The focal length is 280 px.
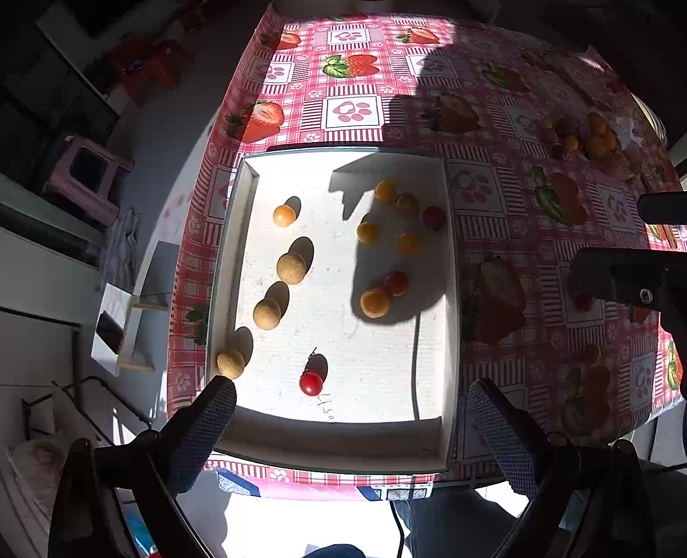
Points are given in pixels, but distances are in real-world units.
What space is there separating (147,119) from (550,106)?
75.73 inches

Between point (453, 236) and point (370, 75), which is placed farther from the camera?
point (370, 75)

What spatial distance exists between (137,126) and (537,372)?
2.062 m

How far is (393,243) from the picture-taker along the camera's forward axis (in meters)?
0.256

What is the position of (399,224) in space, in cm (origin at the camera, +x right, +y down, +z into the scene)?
(5.3, -5.2, 26.1)

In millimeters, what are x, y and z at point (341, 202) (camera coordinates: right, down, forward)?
(-3, -76, 273)

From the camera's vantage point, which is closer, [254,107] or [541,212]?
[541,212]

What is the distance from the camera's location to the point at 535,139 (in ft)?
0.922

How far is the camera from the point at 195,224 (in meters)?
0.248

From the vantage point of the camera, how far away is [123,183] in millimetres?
1083

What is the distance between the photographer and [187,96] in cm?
120.1

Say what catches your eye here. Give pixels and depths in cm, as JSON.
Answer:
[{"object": "white tray", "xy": [339, 434], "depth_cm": 21.6}]

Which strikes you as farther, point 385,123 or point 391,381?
point 385,123

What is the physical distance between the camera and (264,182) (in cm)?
28.9

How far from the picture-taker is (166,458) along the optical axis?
0.180 ft

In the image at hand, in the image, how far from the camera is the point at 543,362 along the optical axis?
0.709 feet

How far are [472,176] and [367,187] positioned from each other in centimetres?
11.8

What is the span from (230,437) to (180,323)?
0.385 feet
